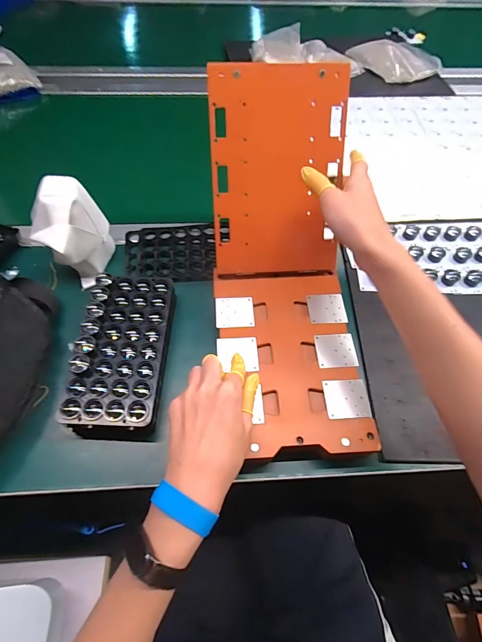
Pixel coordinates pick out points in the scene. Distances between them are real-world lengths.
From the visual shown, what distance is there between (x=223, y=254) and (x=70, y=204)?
0.195 m

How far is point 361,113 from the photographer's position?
2.362 feet

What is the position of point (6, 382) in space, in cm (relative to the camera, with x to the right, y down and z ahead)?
(-26.7, 7.0, 39.4)

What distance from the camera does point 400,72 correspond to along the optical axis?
0.777 m

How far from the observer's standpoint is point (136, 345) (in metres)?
0.414

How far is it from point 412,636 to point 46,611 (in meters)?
0.696

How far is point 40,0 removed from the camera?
98.5 centimetres

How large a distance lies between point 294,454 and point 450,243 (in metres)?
0.414

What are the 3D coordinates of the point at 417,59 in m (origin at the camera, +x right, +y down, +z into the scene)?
(0.408, -0.605, 0.799)

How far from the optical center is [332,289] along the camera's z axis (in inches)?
18.33

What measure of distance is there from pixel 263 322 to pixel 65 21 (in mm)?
1215

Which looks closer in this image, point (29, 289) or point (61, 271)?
point (29, 289)

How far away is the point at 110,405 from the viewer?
14.73 inches

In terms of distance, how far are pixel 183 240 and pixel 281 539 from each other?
0.445 meters

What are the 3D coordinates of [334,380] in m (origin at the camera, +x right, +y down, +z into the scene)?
(0.108, 0.068, 0.399)

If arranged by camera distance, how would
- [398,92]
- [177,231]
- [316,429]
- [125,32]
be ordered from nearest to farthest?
[316,429], [177,231], [398,92], [125,32]

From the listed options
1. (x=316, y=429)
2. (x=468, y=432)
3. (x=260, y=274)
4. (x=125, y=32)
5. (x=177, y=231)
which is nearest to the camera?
(x=468, y=432)

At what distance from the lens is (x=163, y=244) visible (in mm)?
528

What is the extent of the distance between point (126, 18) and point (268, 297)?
3.824 feet

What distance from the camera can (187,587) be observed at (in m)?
0.437

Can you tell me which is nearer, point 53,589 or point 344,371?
point 344,371

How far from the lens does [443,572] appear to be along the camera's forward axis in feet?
2.525

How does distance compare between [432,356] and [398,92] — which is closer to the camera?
[432,356]
